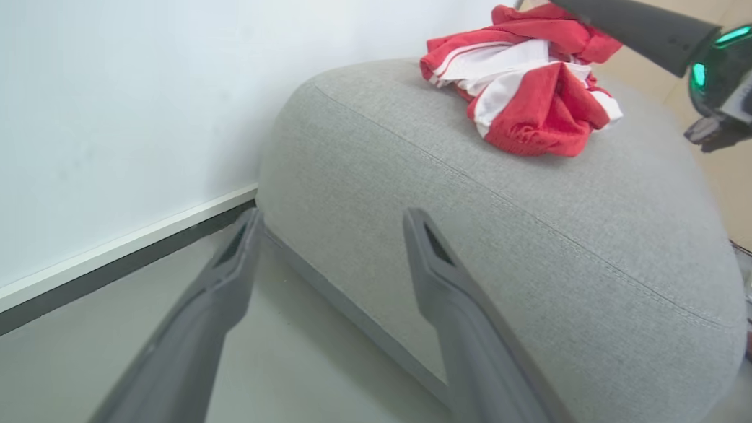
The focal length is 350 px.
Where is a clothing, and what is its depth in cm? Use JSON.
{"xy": [477, 66], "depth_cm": 40.4}
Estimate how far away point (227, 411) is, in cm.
39.7
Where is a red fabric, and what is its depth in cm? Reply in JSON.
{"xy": [551, 116], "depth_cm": 34.2}
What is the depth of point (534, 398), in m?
0.061
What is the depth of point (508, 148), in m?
0.349
